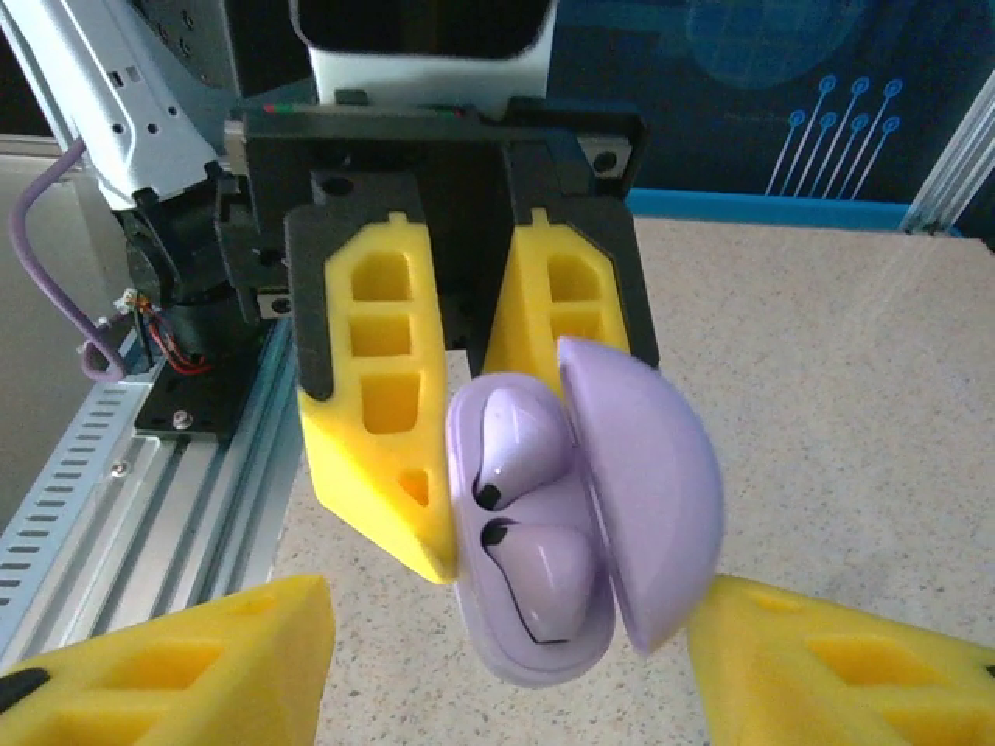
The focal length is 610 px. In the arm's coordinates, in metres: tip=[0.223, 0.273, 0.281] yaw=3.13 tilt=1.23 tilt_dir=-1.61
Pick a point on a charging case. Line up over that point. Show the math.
Charging case: at (641, 490)
Where the gripper would land: (508, 605)
Error right in the image ≈ 0.017 m
Error up in the image ≈ 0.009 m
Image right, in the arm's axes = (cos(yaw), sin(yaw)) = (cos(3.13), sin(3.13)) = (-1.000, 0.012)
Image up, in the arm's axes = (-sin(yaw), cos(yaw)) = (-0.012, -1.000)
Move = error right × image right + error up × image up = 0.017 × (-1.000, 0.012) + 0.009 × (-0.012, -1.000) = (-0.017, -0.009) m
Target = tip + move = (0.223, 0.273) + (-0.017, -0.009) = (0.206, 0.264) m
Length of the move = √((-0.017)² + (-0.009)²) = 0.019 m
Lined up before moving (within 0.02 m)? 0.019 < 0.02, so yes
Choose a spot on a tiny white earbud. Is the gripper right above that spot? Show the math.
Tiny white earbud: at (526, 431)
Where the gripper would land: (508, 605)
Error right in the image ≈ 0.001 m
Error up in the image ≈ 0.019 m
Image right, in the arm's axes = (cos(yaw), sin(yaw)) = (cos(3.13), sin(3.13)) = (-1.000, 0.012)
Image up, in the arm's axes = (-sin(yaw), cos(yaw)) = (-0.012, -1.000)
Move = error right × image right + error up × image up = 0.001 × (-1.000, 0.012) + 0.019 × (-0.012, -1.000) = (-0.001, -0.019) m
Target = tip + move = (0.223, 0.273) + (-0.001, -0.019) = (0.222, 0.254) m
Length of the move = √((-0.001)² + (-0.019)²) = 0.019 m
Lined up (within 0.02 m)? 0.019 < 0.02, so yes
